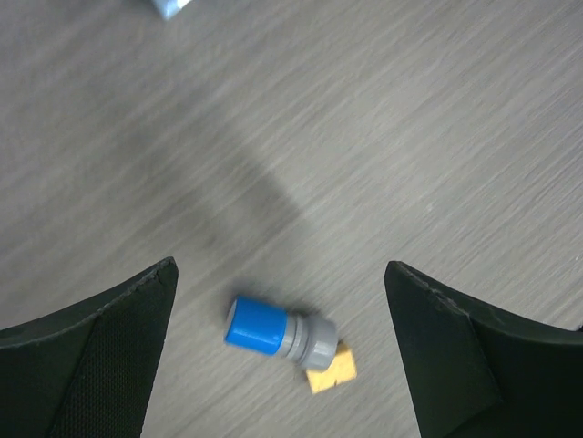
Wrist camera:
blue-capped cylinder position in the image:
(278, 332)
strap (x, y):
strap not found
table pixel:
(410, 137)
